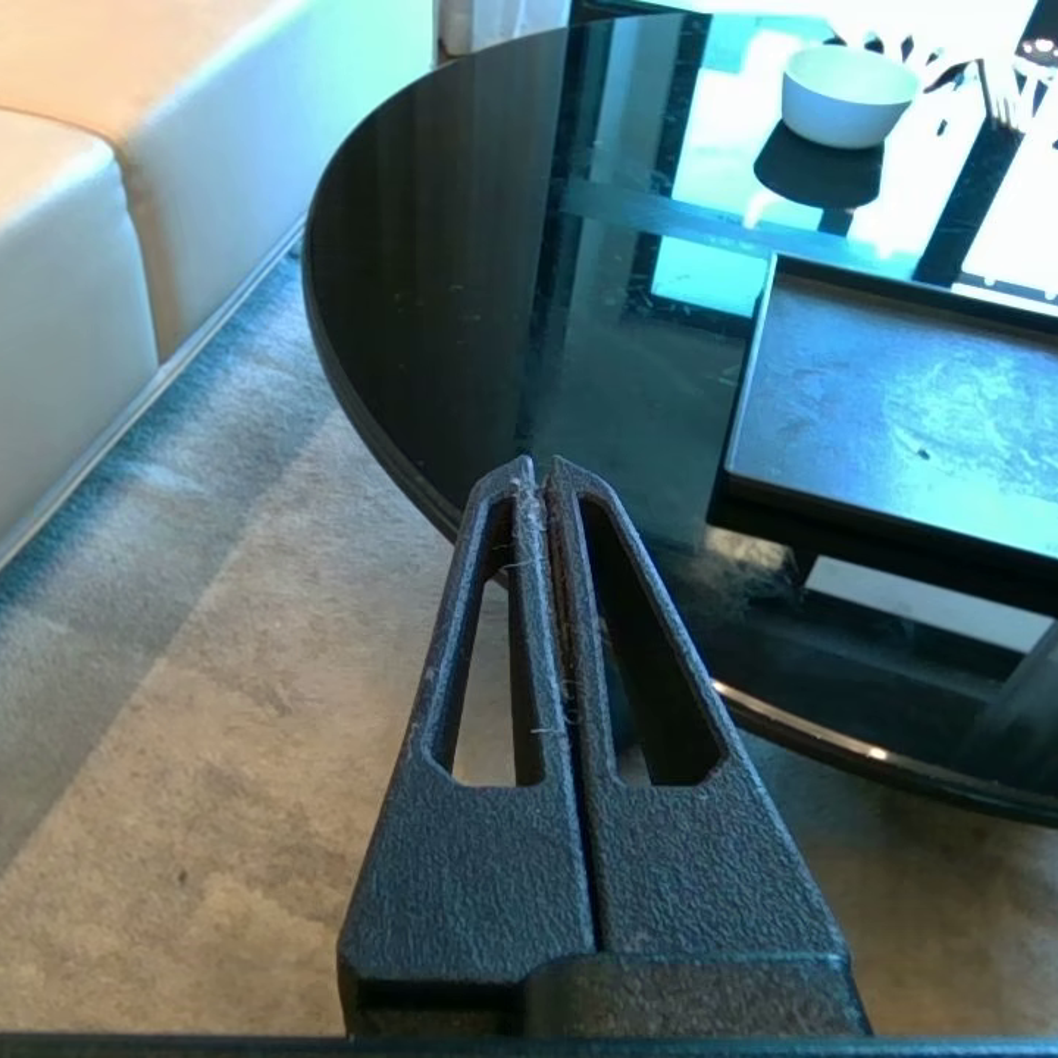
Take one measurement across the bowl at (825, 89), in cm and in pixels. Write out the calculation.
True size ≈ 10.5 cm
Opposite edges: (784, 76), (901, 115)
Apparent size = √((901 − 784)² + (115 − 76)²) = 123 px
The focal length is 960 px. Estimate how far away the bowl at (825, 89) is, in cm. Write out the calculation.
Depth = focal length × true size / apparent size = 960 × 10.5 / 123 = 82.0 cm
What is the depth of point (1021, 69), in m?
0.968
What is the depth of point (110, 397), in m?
0.979
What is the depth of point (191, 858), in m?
0.821
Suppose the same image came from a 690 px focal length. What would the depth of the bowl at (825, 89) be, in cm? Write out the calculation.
Depth = focal length × true size / apparent size = 690 × 10.5 / 123 = 58.9 cm
